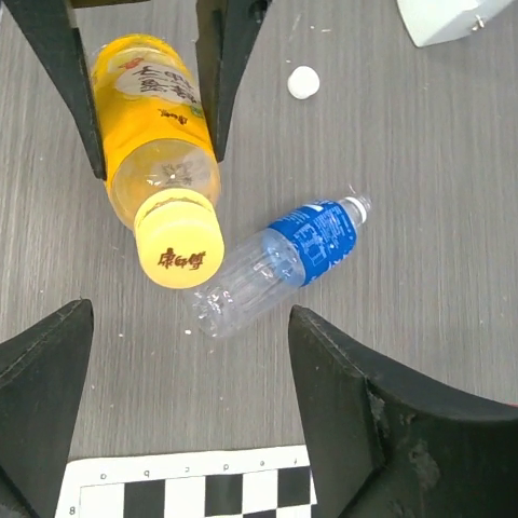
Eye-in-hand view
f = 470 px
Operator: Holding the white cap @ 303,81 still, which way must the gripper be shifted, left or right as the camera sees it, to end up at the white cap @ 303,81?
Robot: right
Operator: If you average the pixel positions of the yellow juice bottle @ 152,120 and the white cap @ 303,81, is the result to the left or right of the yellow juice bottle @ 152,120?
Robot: right
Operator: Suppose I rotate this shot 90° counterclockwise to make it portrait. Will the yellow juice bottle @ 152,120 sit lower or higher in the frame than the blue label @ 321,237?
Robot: lower
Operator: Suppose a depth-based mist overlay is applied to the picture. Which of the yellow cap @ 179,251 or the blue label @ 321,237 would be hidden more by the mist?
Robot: the blue label
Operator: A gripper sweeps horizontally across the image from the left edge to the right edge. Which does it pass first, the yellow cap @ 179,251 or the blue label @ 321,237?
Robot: the yellow cap
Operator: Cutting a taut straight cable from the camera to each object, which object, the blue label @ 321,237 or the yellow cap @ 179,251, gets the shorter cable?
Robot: the yellow cap
